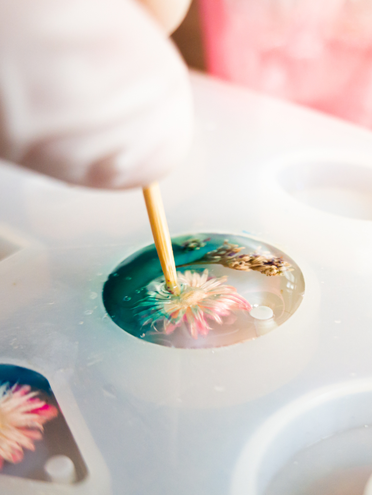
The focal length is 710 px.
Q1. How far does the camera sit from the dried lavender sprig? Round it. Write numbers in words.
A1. Four inches.

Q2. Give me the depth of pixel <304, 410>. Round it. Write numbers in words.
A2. Three inches.

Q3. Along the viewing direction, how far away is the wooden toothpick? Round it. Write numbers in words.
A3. Four inches.

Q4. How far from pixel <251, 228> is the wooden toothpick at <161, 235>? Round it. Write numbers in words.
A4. One inch.

